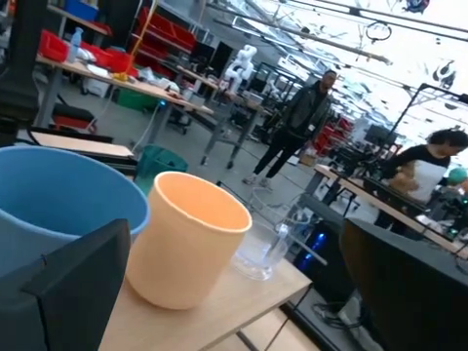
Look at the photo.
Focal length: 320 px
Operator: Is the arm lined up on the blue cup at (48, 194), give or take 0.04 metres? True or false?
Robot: False
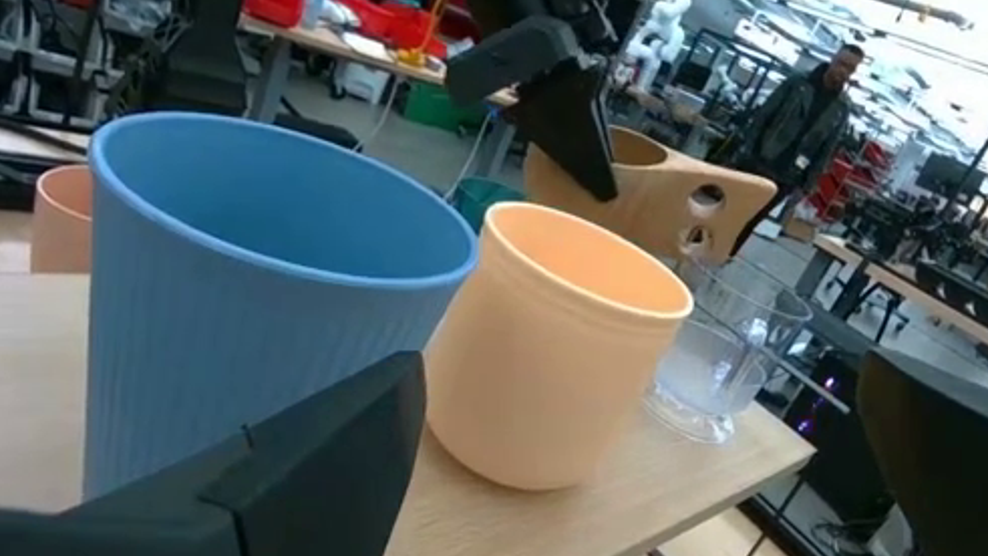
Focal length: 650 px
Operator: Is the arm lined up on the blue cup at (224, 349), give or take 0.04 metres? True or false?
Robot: False
